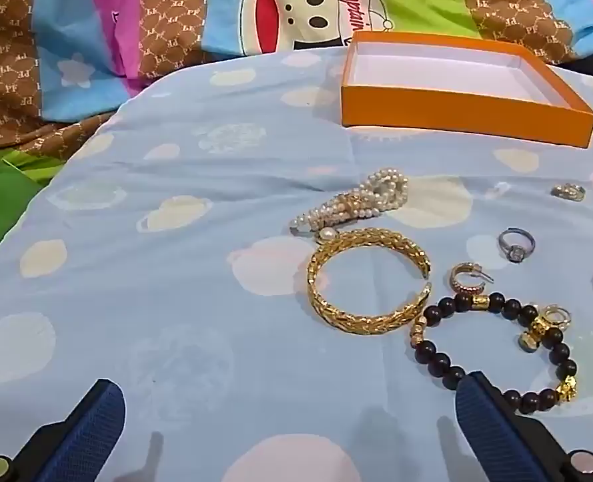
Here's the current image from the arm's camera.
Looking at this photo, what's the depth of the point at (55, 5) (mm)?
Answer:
around 436 millimetres
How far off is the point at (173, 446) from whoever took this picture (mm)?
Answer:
around 131 millimetres
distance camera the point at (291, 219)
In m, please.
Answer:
around 0.223 metres
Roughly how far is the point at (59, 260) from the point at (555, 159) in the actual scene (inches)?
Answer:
around 13.3 inches
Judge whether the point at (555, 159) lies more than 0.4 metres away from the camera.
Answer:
no
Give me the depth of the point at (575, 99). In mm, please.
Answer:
around 286 millimetres
